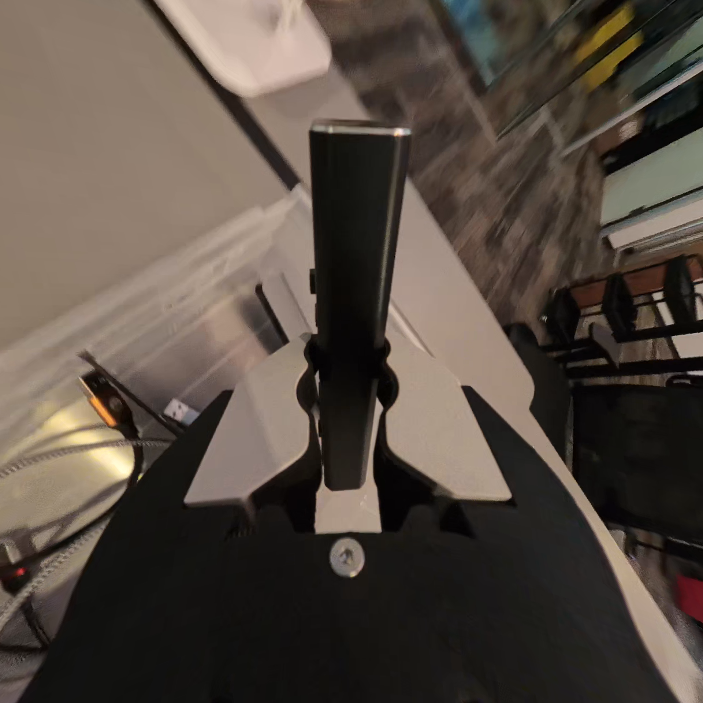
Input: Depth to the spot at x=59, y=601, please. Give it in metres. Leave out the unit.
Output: 0.169
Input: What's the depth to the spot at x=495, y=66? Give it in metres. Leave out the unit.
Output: 2.286
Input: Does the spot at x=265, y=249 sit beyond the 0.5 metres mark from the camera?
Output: No
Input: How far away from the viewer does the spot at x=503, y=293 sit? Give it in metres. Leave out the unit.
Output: 1.878
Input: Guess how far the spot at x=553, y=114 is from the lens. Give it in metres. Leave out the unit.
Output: 2.934
